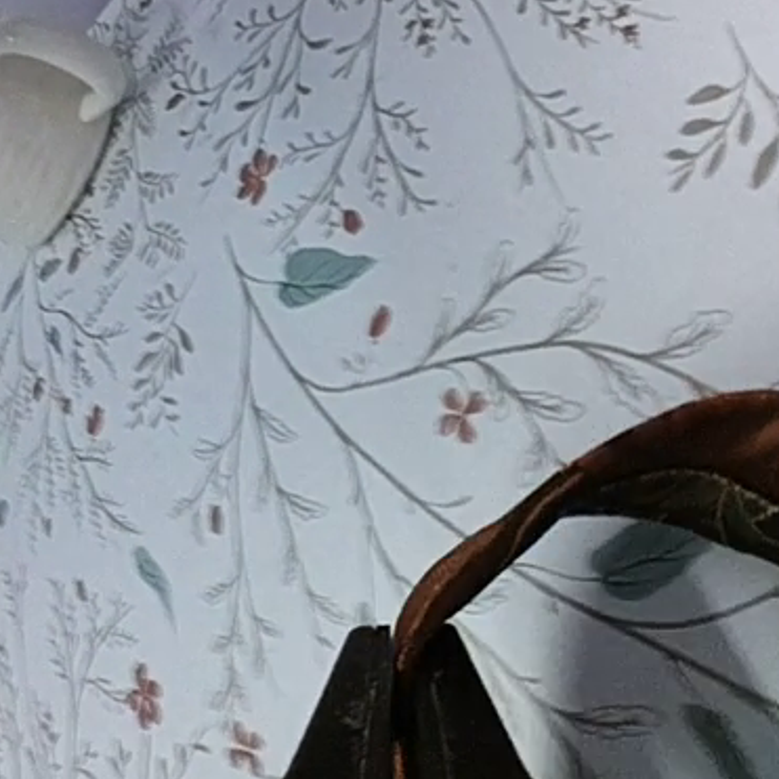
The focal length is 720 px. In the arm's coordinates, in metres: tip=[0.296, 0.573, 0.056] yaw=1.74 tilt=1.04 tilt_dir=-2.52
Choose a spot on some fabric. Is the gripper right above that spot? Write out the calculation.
Fabric: pixel (555, 143)
Going straight down, the gripper lands at: (529, 634)
Error right in the image ≈ 0.018 m
Error up in the image ≈ 0.100 m
Image right, in the arm's axes = (cos(yaw), sin(yaw)) = (cos(1.74), sin(1.74)) = (-0.168, 0.986)
Image up, in the arm's axes = (-sin(yaw), cos(yaw)) = (-0.986, -0.168)
Move = error right × image right + error up × image up = 0.018 × (-0.168, 0.986) + 0.100 × (-0.986, -0.168) = (-0.102, 0.001) m
New position = tip + move = (0.296, 0.573) + (-0.102, 0.001) = (0.194, 0.574) m
Length of the move = √((-0.102)² + 0.001²) = 0.102 m
Lined up (within 0.02 m)? 0.102 ≥ 0.02, so no
